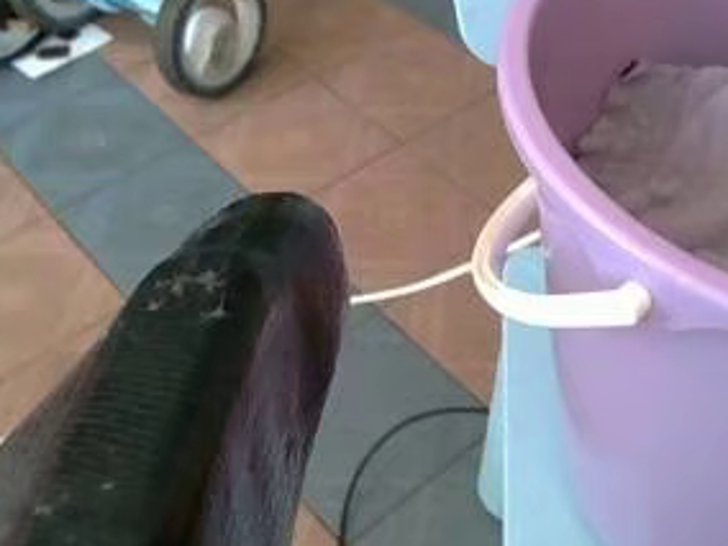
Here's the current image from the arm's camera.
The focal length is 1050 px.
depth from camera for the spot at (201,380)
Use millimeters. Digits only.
68
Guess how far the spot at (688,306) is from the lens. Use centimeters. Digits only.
35.0
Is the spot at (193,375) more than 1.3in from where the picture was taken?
yes
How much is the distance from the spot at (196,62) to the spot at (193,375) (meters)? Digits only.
1.292
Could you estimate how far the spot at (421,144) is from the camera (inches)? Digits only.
50.4
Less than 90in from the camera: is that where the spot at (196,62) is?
yes
